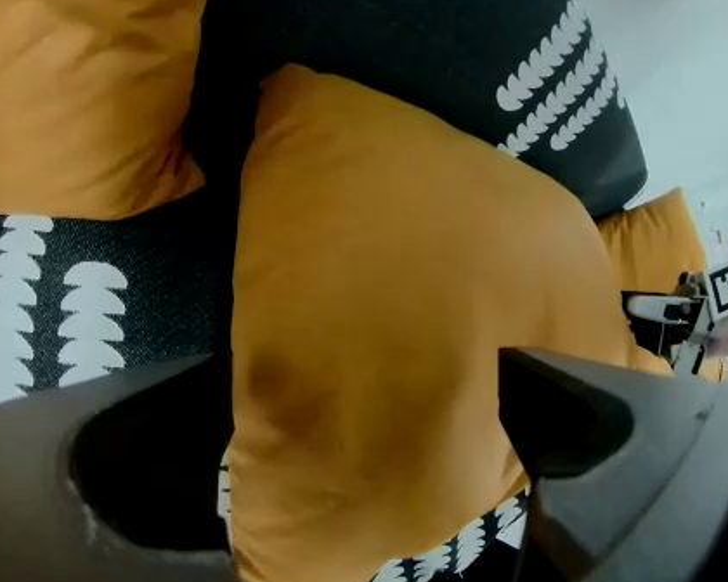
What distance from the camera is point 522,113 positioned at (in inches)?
9.22

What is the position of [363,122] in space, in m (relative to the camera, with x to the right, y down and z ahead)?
(-0.001, -0.109, 0.147)

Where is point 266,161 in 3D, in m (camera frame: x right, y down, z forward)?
(-0.061, -0.076, 0.141)

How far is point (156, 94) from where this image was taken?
10.0 cm

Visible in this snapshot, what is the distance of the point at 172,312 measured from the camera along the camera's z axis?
161mm

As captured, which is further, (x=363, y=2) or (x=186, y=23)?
(x=363, y=2)

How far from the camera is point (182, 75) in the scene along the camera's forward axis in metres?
0.107

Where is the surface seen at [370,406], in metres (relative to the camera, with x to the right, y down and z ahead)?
(0.002, 0.052, 0.117)

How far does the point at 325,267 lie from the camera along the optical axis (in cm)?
12.4

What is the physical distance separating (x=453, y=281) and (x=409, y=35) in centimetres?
20.5

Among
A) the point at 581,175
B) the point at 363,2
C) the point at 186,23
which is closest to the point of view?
the point at 186,23

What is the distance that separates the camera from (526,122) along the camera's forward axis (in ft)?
0.807

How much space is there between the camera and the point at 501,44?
0.157 m

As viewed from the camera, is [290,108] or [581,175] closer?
[290,108]

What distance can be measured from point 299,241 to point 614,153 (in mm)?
579

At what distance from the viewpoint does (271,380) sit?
11.8cm

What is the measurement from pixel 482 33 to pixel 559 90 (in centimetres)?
14.1

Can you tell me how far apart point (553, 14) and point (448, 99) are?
147 millimetres

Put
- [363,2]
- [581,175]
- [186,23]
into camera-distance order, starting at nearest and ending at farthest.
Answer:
[186,23] → [363,2] → [581,175]

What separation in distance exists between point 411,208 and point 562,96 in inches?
11.58

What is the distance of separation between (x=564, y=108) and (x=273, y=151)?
35.8cm

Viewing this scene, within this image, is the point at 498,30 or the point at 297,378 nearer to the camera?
the point at 297,378

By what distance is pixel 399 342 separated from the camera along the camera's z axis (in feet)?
0.410
